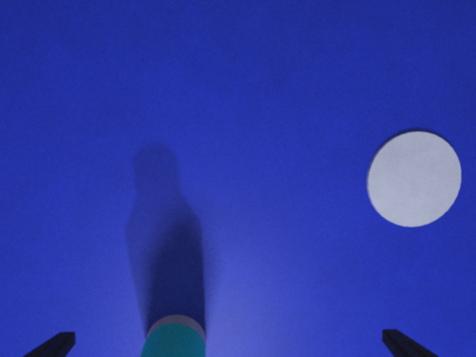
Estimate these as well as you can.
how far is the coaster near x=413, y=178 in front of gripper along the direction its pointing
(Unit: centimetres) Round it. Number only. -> 21
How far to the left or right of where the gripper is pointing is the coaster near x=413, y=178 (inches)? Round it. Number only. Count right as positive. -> +7
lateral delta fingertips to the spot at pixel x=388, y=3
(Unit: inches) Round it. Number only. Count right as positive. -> +5
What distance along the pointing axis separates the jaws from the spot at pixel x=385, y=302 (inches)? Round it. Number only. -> 9
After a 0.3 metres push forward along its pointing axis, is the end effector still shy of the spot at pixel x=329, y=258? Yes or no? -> no
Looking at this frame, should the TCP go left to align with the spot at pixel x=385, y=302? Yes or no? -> no
